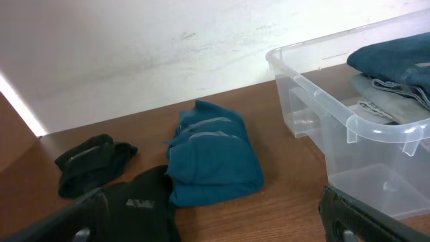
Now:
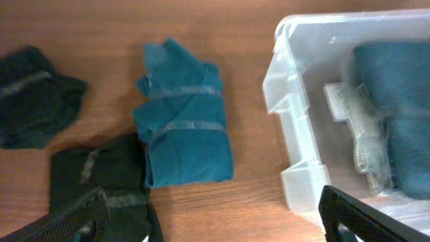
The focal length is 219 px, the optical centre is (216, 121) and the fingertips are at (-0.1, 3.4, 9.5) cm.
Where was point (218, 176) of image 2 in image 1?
[245, 177]
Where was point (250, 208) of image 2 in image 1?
[300, 223]
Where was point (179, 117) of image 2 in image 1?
[200, 132]
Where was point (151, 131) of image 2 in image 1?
[175, 146]
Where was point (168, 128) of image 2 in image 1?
[189, 138]
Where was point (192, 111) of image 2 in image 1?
[212, 128]
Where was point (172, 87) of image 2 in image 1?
[197, 122]
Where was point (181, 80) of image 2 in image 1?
[204, 117]
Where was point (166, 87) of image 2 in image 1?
[193, 123]
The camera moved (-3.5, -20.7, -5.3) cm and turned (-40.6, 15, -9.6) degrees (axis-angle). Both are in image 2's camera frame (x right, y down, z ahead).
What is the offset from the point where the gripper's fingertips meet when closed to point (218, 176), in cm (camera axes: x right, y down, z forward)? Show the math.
Match in image 1: (245, 177)
Lens distortion: small
Corrected for the turn = (245, 177) rotated by (40.6, -15, 9.6) degrees = (189, 12)
Disparity in y = 12 - 176 = -164 px
Pixels from centre = 12 - 121 = -109 px
Depth = (focal length * move down - pixels from centre * move ahead) / disparity = (219 * (-20.7) - (-109) * (-5.3)) / (-164) = (-4533.3 - 577.7) / (-164) = -5111 / (-164) = 31.2 cm
Right of the camera = (x - centre x) * depth / focal length = (218 - 216) * 31.2 / 219 = 0.3 cm
Down from the camera = (y - centre y) * depth / focal length = (176 - 121) * 31.2 / 219 = 7.8 cm
From the fingertips = (right, down, depth) - fingertips = (0.3, 7.8, 31.2) - (-0.1, 3.4, 9.5) = (0.4, 4.4, 21.7) cm
Between the fingers? no
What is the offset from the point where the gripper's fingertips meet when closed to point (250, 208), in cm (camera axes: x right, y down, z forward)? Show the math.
Match in image 1: (300, 223)
Lens distortion: small
Corrected for the turn = (300, 223) rotated by (40.6, -15, 9.6) degrees = (230, 65)
Disparity in y = 65 - 208 = -143 px
Pixels from centre = 65 - 121 = -56 px
Depth = (focal length * move down - pixels from centre * move ahead) / disparity = (219 * (-20.7) - (-56) * (-5.3)) / (-143) = (-4533.3 - 296.8) / (-143) = -4830.1 / (-143) = 33.8 cm
Right of the camera: about 5.4 cm
Down from the camera: about 13.4 cm
From the fingertips = (right, down, depth) - fingertips = (5.4, 13.4, 33.8) - (-0.1, 3.4, 9.5) = (5.5, 10.0, 24.3) cm
Between the fingers? no
